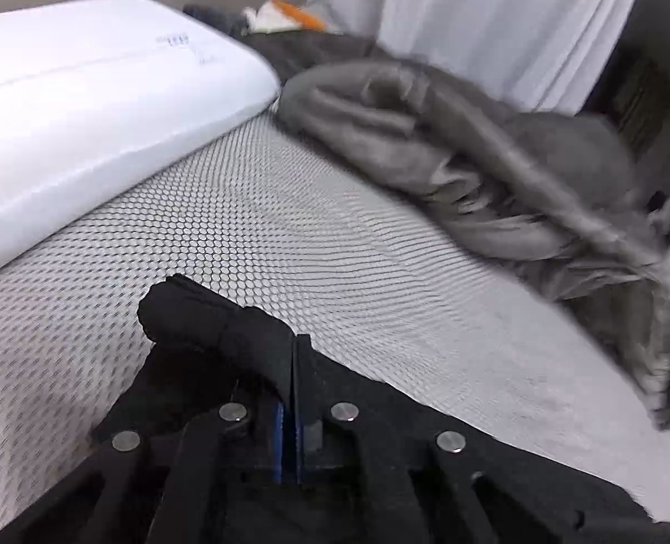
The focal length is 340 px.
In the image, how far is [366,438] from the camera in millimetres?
71

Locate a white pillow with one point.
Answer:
(19, 139)

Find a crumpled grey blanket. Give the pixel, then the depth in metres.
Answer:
(493,161), 0.445 metres

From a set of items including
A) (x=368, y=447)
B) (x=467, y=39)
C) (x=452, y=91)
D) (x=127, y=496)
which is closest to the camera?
(x=127, y=496)

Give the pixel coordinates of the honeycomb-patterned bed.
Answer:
(298,228)

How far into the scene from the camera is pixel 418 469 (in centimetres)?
6.6

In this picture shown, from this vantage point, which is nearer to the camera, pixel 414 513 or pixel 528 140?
pixel 414 513

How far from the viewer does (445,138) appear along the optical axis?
0.452m

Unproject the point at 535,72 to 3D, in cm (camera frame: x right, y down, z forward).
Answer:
(94.8, -88.9, 118.1)

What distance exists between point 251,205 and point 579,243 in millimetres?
505

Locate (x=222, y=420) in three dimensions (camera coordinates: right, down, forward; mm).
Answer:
(-26, 36, 75)

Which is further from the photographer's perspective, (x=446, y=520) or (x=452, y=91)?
(x=452, y=91)

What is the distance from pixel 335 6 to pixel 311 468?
1.766 metres

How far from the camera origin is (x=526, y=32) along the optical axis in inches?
43.07

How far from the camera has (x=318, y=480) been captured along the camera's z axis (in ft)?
0.221

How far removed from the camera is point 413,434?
0.245ft

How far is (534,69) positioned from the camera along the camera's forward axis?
1.174 meters

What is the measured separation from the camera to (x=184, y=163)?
1.205 feet

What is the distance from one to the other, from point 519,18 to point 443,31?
1.273ft

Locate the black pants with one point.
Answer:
(208, 323)

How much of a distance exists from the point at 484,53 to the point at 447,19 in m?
0.227
